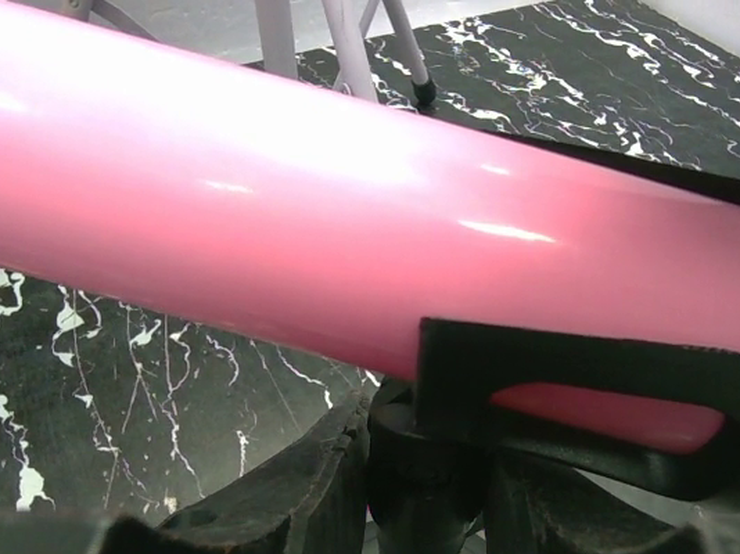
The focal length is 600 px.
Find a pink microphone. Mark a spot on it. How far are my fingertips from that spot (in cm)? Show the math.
Where the fingertips would meet: pixel (424, 409), depth ~ 14.9 cm
Pink microphone: pixel (157, 176), depth ~ 6.6 cm
Forward = object depth - fingertip depth = 6.6 - 14.9 = -8.3 cm
Right of the fingertips ~ -2.8 cm
Down from the fingertips ~ -3.6 cm
Distance = sqrt(forward**2 + right**2 + down**2) = sqrt((-8.3)**2 + (-2.8)**2 + (-3.6)**2) = 9.5 cm
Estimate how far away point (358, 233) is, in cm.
6.5
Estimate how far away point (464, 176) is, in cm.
6.6
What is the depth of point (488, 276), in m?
0.065
